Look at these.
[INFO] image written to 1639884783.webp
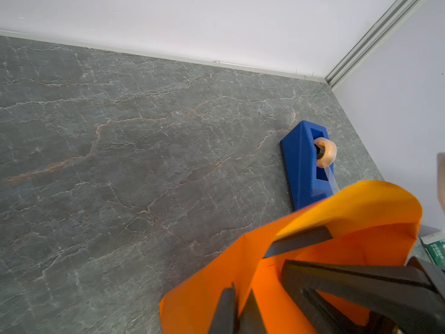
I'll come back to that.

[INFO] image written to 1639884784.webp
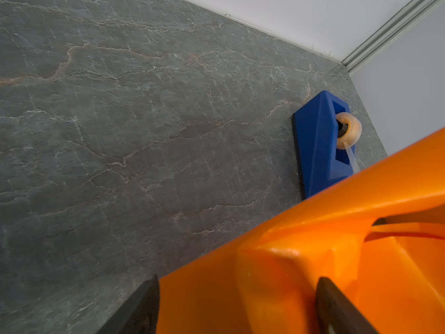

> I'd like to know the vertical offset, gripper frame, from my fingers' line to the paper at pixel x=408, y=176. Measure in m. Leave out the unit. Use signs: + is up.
0.045
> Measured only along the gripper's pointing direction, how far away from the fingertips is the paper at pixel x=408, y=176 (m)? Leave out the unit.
0.014
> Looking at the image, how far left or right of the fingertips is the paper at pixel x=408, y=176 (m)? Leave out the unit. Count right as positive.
0.070
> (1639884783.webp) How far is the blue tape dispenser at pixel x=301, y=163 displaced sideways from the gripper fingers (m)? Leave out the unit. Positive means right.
0.121
